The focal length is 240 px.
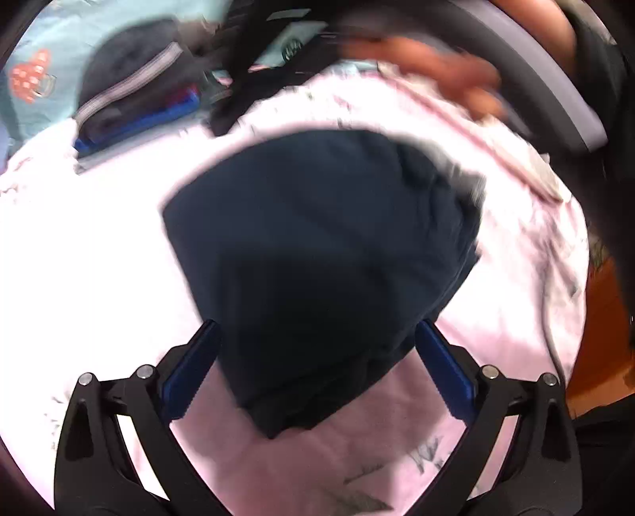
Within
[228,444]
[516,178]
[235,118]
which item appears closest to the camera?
[228,444]

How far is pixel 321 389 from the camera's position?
10.8 centimetres

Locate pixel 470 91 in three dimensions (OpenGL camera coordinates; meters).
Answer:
(0.071, 0.074, -0.078)

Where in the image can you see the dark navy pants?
[318, 254]

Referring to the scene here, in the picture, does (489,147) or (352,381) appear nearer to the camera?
(352,381)

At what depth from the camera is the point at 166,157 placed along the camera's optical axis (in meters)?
0.250

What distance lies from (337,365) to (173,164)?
10.91 inches

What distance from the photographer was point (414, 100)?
1.903ft

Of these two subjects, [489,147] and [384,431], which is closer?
[384,431]

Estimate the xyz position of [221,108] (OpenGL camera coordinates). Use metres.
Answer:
(-0.057, 0.087, -0.121)

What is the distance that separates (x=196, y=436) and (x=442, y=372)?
12.7cm

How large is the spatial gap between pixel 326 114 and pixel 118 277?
38.8cm

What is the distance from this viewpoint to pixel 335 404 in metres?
0.111

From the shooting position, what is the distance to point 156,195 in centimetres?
21.0

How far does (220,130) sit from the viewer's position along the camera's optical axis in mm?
139

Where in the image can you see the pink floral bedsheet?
(99,254)

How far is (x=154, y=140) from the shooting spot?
10.65 inches

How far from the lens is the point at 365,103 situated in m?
0.482

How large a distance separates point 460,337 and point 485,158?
1.578 feet
